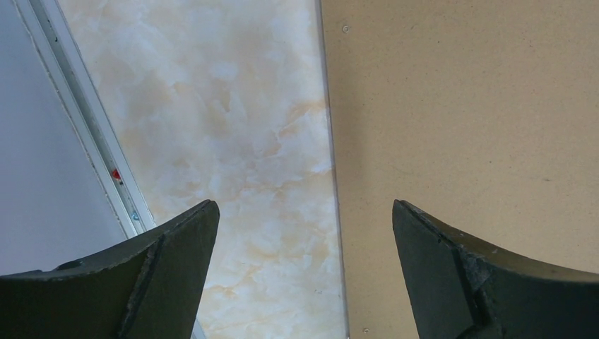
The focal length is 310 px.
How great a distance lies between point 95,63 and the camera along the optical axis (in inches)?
8.00

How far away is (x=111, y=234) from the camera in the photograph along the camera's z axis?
0.260 m

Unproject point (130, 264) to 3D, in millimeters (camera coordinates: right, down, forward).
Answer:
(-43, 24, 75)

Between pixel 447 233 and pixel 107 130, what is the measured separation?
0.227 metres

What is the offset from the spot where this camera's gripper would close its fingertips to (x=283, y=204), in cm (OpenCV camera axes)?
(-1.6, 0.7, 7.8)

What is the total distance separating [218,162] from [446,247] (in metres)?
0.167

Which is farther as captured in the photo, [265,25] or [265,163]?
[265,163]

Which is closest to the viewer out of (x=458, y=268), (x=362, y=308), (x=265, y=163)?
(x=458, y=268)

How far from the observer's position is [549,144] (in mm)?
216

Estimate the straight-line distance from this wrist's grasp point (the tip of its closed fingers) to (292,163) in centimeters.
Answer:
7.5

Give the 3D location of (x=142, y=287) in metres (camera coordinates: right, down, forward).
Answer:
(-0.043, 0.031, 0.080)

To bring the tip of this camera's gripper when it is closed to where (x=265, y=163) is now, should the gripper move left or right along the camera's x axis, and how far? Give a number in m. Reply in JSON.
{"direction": "left", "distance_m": 0.028}

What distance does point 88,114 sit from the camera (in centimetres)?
24.9

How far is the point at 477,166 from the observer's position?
0.220 meters

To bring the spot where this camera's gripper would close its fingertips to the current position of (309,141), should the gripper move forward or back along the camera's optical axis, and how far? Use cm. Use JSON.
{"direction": "forward", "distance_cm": 6.7}

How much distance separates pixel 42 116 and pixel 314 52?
8.27 inches

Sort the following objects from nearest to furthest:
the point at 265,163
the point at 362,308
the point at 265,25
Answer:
the point at 265,25
the point at 265,163
the point at 362,308

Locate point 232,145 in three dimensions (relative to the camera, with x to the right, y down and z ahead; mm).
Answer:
(-51, -17, 217)

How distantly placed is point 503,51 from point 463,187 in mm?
96

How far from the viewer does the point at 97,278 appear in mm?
63

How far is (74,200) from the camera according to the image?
9.31 inches

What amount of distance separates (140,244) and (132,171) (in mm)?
153

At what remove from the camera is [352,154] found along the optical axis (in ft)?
0.714

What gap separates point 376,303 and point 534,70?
20.5cm

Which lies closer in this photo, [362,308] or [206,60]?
[206,60]

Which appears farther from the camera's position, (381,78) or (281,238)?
(281,238)

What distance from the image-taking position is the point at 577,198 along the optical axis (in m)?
0.226
